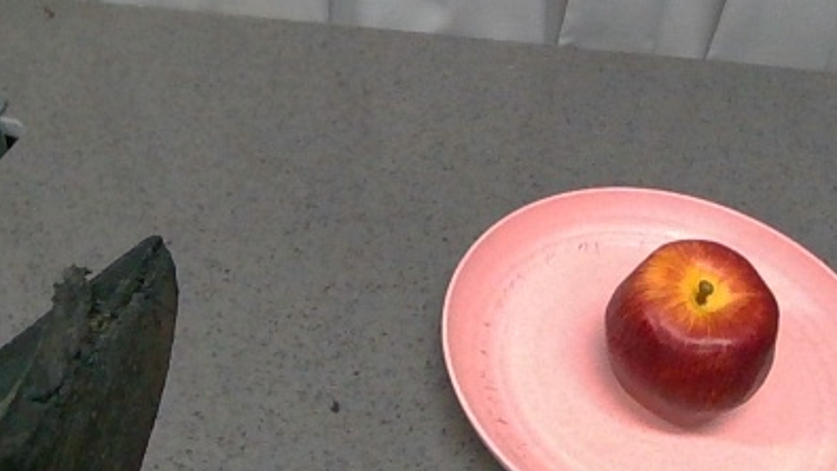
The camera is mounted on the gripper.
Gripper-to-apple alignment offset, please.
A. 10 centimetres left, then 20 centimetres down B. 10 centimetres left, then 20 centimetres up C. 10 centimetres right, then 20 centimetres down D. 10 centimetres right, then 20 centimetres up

C

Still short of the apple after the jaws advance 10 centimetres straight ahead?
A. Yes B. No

A

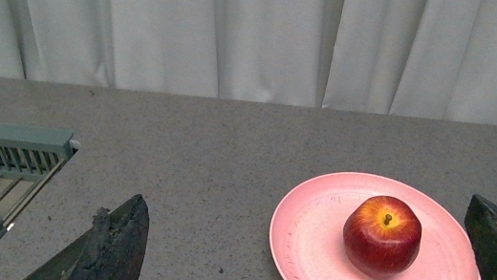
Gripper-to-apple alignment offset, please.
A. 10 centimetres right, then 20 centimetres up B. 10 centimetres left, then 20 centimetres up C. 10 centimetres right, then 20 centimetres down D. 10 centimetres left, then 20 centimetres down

C

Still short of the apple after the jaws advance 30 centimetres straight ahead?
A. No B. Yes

A

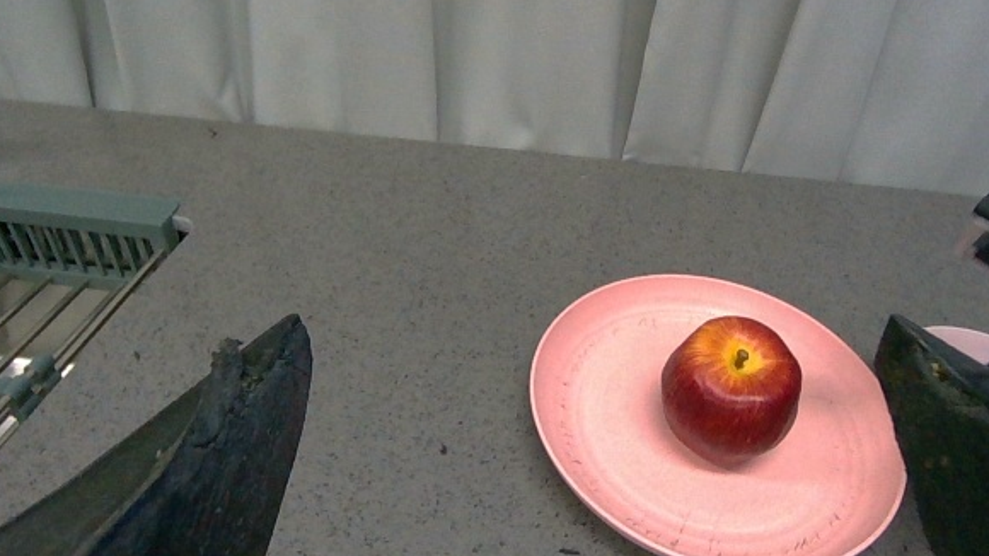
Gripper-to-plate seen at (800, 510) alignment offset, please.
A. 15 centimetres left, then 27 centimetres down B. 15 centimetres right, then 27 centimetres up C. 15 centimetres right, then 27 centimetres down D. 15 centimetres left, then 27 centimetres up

C

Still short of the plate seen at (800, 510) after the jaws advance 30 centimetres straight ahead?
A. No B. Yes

A

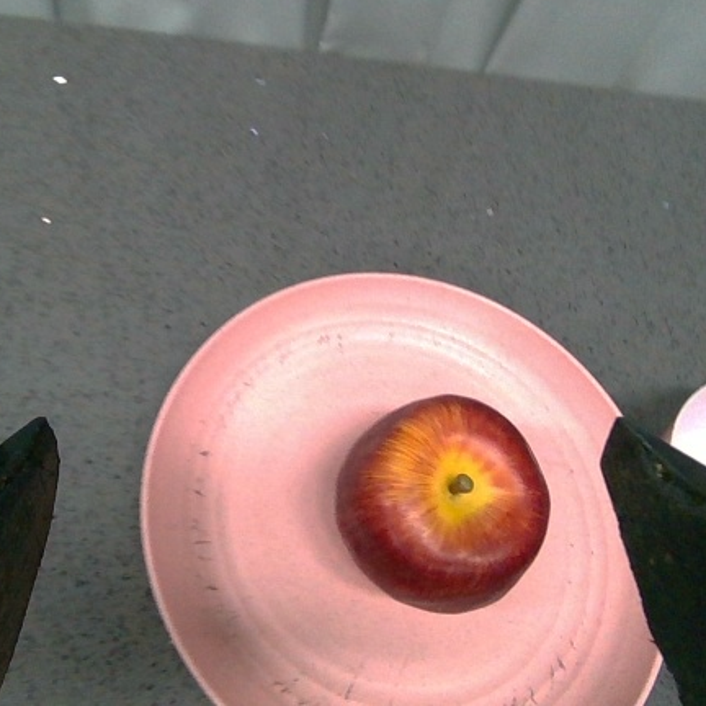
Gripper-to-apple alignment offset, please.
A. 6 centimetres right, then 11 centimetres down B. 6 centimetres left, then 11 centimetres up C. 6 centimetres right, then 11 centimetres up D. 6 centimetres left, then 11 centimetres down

A

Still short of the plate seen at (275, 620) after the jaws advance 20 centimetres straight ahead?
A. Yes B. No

B

